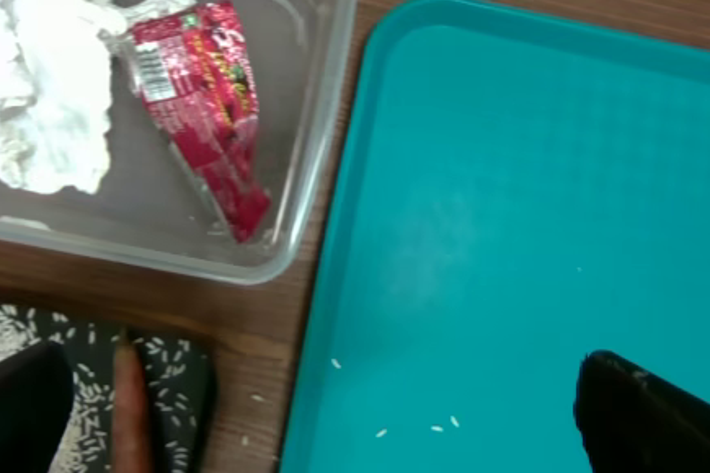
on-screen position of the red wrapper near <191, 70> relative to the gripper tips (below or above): above
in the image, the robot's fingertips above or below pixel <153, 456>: above
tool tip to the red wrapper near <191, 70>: 236 mm
